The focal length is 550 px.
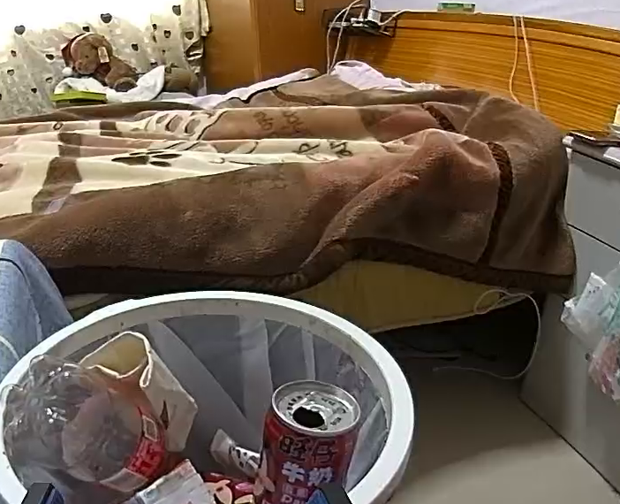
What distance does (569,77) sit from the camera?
1.242 metres

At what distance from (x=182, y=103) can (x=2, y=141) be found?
698 millimetres

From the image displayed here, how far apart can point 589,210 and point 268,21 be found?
1.568 m

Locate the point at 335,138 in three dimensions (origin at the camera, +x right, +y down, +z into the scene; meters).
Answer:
(0.060, -0.242, 1.150)

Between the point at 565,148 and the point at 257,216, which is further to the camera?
the point at 565,148

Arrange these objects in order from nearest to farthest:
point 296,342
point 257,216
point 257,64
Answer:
point 296,342 → point 257,216 → point 257,64

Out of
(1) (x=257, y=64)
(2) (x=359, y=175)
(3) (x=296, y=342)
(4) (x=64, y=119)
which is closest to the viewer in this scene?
(3) (x=296, y=342)

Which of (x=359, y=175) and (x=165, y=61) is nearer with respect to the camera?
(x=359, y=175)

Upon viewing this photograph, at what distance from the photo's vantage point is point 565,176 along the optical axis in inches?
37.13

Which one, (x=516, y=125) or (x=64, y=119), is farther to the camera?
(x=64, y=119)

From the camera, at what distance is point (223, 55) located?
241.6 centimetres

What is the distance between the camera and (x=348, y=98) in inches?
57.14

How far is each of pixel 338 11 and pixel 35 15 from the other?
145.2cm

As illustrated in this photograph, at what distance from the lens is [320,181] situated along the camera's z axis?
852mm

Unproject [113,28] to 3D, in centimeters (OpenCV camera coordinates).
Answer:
(-90.8, -116.9, 247.3)

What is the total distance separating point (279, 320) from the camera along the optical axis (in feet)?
1.233

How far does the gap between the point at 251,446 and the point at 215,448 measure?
3.7 cm

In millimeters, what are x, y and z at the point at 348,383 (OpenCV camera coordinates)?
(26, 83, 343)

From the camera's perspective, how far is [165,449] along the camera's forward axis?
31.2cm

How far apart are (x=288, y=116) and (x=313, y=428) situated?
103.0 cm

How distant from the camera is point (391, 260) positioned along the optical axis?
85.5cm

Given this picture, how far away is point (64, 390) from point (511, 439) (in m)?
0.921

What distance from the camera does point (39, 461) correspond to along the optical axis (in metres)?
0.264
